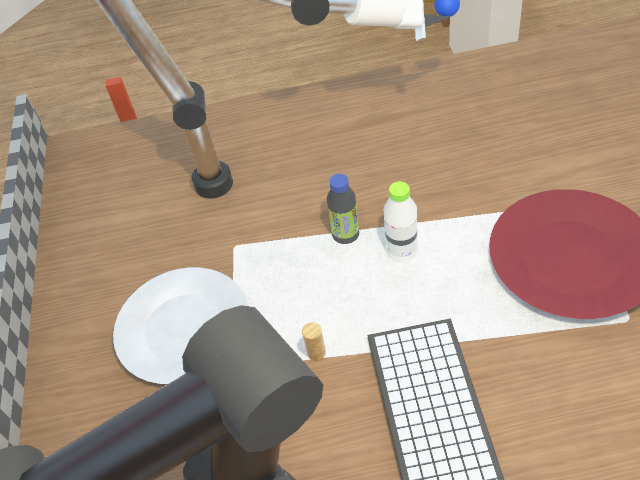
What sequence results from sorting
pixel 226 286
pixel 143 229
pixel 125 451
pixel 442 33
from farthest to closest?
pixel 442 33 > pixel 143 229 > pixel 226 286 > pixel 125 451

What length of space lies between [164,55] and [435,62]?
0.629 meters

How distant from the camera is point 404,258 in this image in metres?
1.215

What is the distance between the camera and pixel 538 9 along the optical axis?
2.830 meters

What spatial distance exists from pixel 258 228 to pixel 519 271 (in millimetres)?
449

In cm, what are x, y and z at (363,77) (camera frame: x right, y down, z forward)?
(9.0, -33.7, 154.0)

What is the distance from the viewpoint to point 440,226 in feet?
4.144

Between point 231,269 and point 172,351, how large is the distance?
177 millimetres

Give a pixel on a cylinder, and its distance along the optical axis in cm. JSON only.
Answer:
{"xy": [314, 341], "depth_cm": 108.1}

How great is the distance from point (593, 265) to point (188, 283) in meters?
0.653

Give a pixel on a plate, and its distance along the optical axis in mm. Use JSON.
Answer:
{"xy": [569, 253], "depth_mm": 1193}

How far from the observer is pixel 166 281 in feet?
4.057

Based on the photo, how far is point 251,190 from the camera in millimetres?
1368

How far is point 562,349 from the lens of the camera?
109.1 cm

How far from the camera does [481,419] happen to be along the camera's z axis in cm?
102.0

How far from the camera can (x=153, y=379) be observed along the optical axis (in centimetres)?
111.7

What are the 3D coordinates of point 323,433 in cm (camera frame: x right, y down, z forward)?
(0.5, 27.3, 104.9)

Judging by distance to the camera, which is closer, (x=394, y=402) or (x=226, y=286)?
(x=394, y=402)

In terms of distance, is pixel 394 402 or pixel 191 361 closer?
pixel 191 361
